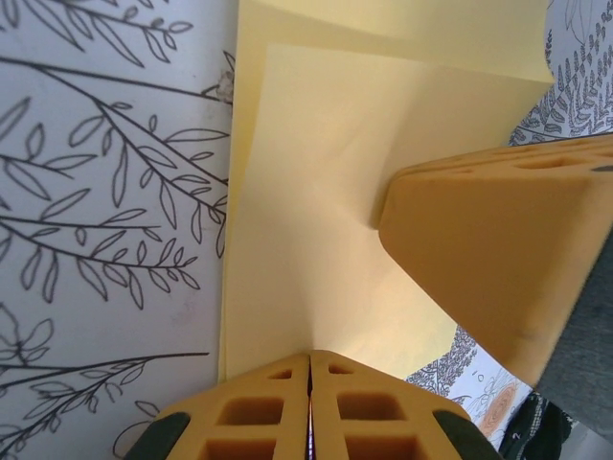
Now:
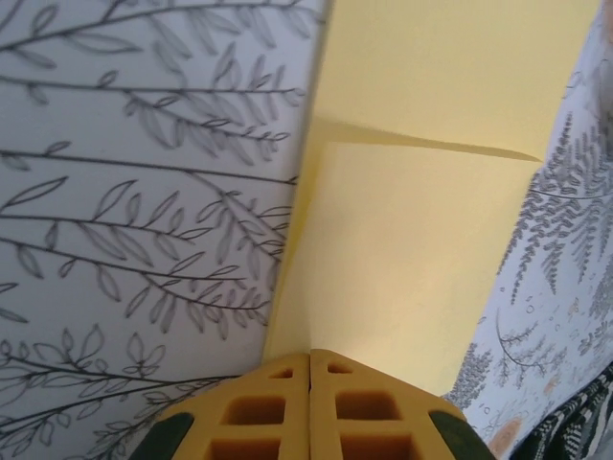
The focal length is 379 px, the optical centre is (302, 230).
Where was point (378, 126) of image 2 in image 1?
[317, 25]
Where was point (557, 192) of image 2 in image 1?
[541, 128]
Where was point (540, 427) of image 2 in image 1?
[536, 392]
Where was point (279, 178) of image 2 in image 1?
[186, 88]
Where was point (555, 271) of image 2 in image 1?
hidden
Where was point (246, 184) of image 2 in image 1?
[137, 94]
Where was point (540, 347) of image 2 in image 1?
hidden
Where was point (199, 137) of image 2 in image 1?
[47, 16]
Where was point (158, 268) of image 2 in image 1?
[20, 212]
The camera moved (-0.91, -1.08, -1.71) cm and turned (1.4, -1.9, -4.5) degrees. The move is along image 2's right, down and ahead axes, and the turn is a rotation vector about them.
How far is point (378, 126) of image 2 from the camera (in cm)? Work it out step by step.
Match in image 1: (317, 25)
Lens distortion: small
With the camera's turn undone = (317, 25) rotated by (-1.4, 1.9, 4.5) degrees = (345, 39)
Disparity in y = 39 - 126 = -87 px
Pixels from centre = 39 - 230 = -191 px
Depth = (focal length * move down - pixels from centre * move ahead) / disparity = (379 * (-1.08) - (-191) * (-1.71)) / (-87) = (-409.32 - 326.61) / (-87) = -735.93 / (-87) = 8.5 cm
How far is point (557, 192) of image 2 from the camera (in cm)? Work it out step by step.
Match in image 1: (541, 128)
Lens distortion: small
With the camera's turn undone = (541, 128) rotated by (-1.4, 1.9, 4.5) degrees = (565, 156)
Disparity in y = 156 - 192 = -36 px
Pixels from centre = 156 - 230 = -74 px
Depth = (focal length * move down - pixels from centre * move ahead) / disparity = (379 * (-1.08) - (-74) * (-1.71)) / (-36) = (-409.32 - 126.54) / (-36) = -535.86 / (-36) = 14.9 cm
